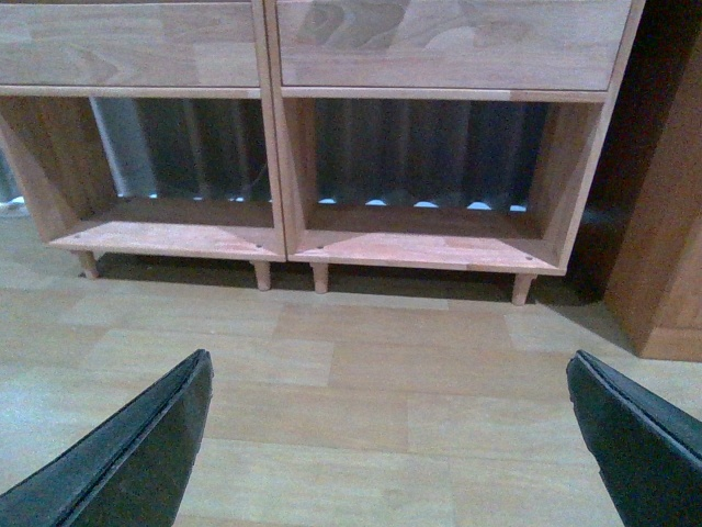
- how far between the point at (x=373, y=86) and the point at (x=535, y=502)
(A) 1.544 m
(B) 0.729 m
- B
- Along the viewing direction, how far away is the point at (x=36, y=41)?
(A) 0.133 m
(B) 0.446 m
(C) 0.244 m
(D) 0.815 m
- D
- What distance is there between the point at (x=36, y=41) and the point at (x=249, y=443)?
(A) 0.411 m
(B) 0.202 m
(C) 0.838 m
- C
